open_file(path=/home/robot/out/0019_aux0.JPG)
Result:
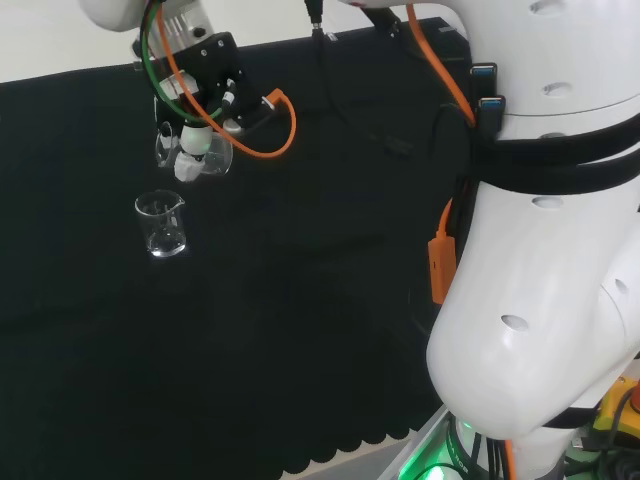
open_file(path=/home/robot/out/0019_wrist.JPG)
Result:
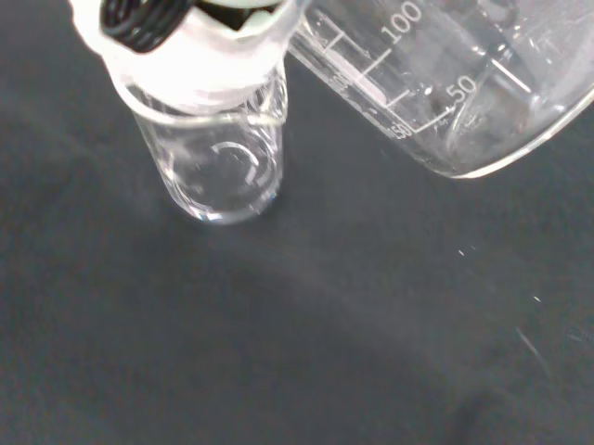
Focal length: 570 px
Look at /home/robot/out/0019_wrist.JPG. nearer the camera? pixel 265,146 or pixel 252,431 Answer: Pixel 252,431.
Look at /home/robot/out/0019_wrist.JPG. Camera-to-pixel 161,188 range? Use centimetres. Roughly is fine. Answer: 31 cm.
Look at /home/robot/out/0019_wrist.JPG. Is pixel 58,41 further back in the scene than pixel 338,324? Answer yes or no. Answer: Yes.
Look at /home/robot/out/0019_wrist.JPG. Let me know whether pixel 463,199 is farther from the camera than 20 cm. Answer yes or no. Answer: Yes.
